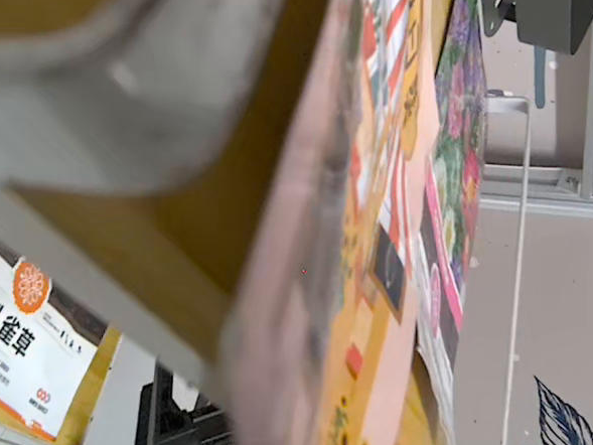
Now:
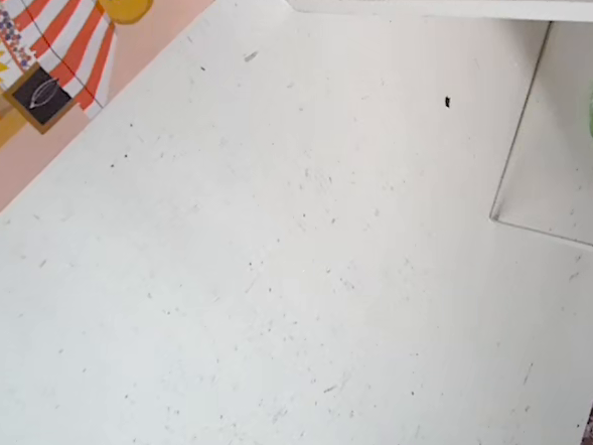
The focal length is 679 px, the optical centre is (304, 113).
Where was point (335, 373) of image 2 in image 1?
out of view
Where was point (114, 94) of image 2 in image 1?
out of view
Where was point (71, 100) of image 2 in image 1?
out of view
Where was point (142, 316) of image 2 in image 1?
out of view
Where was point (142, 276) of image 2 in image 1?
out of view
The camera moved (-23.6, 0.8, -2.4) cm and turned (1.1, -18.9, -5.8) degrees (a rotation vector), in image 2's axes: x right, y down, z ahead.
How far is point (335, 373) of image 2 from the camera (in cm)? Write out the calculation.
Same point in image 1: out of view, so can't triangulate
Estimated depth: about 38.3 cm
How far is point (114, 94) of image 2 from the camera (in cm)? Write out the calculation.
Same point in image 1: out of view, so can't triangulate
Estimated depth: about 24.7 cm
